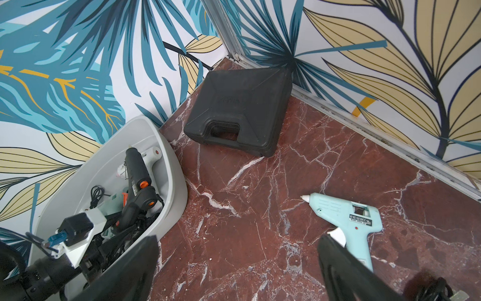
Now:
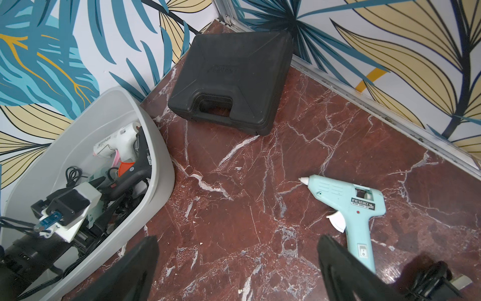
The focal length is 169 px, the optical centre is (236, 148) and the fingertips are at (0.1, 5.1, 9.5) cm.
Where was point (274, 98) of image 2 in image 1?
[276, 124]
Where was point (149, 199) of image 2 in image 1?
[165, 214]
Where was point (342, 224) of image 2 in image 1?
[343, 240]
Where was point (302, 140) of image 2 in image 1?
[303, 160]
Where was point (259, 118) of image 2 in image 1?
[263, 142]
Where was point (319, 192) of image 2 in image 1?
[319, 209]
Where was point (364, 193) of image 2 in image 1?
[362, 210]
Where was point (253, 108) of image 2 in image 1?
[257, 133]
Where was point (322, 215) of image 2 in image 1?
[323, 232]
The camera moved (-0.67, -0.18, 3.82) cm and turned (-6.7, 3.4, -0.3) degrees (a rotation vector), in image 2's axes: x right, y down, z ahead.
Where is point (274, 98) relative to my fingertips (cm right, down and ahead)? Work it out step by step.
Match in image 1: (276, 124)
Lens distortion: small
Corrected for the turn = (276, 124) rotated by (6.7, -3.4, 0.3) degrees = (267, 104)
Parallax in x = 267 − 274 = -7 px, too small to triangulate
Depth ≈ 30.2 cm
Right of the camera ≈ 6.9 cm
Down from the camera ≈ -8.2 cm
Offset = (right, down, depth) − fingertips = (6.9, -8.2, 30.2) − (0.1, 5.1, 9.5) = (6.8, -13.3, 20.7) cm
Between the fingers? no
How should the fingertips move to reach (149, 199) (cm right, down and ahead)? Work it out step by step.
Match in image 1: (165, 214)
Lens distortion: small
Corrected for the turn = (165, 214) rotated by (6.7, -3.4, 0.3) degrees = (156, 193)
Parallax in x = 156 − 149 = 7 px, too small to triangulate
Depth ≈ 29.2 cm
Right of the camera ≈ -15.1 cm
Down from the camera ≈ 8.2 cm
Offset = (right, down, depth) − fingertips = (-15.1, 8.2, 29.2) − (0.1, 5.1, 9.5) = (-15.2, 3.1, 19.7) cm
Between the fingers? no
